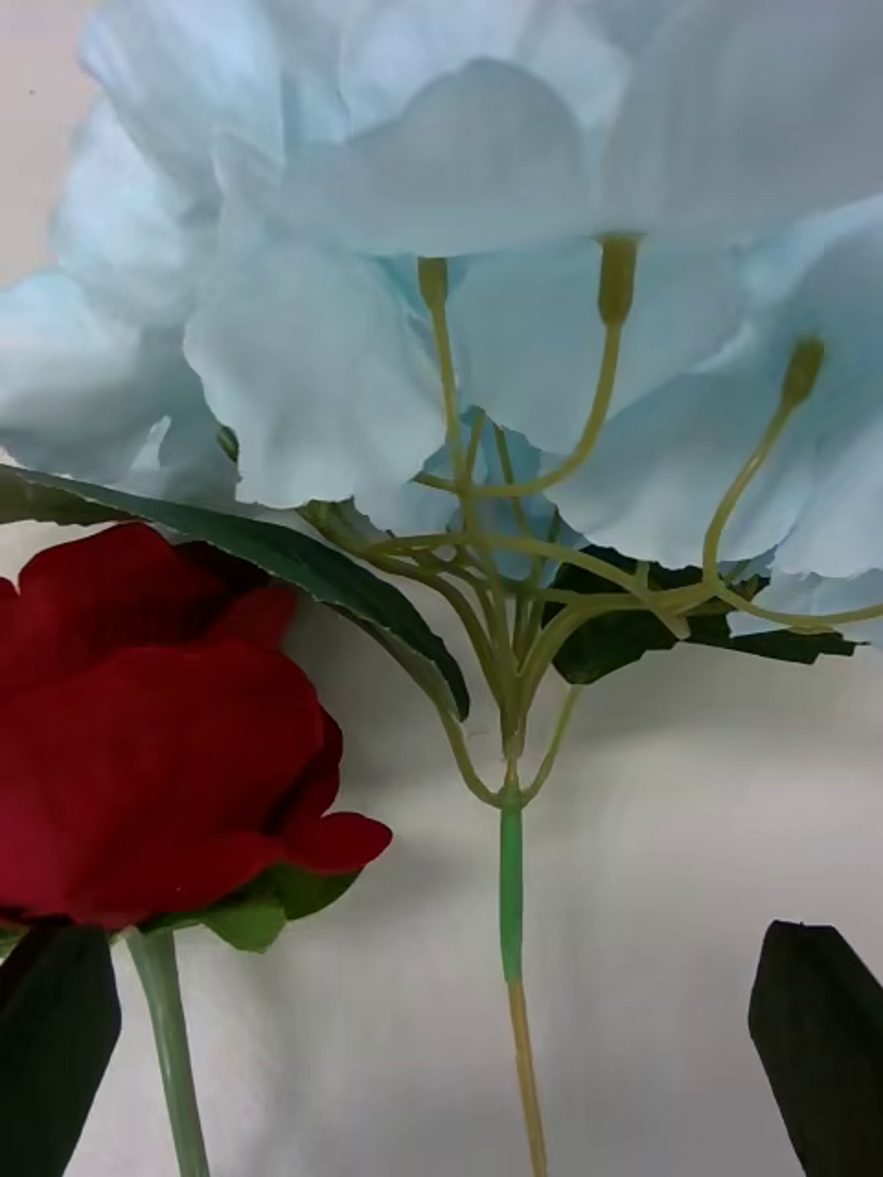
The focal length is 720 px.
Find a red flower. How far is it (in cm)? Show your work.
Location: (146, 725)
Endpoints: (110, 530), (203, 905)
Size in the image = sqrt((203 - 110)^2 + (905 - 530)^2) = 386 px
True size ≈ 5.6 cm
Distance from the camera = focal length * true size / size in the image = 720 * 5.6 / 386 = 10.4 cm
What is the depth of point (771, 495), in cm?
9.3
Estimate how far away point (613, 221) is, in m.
0.069
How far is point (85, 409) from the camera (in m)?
0.106
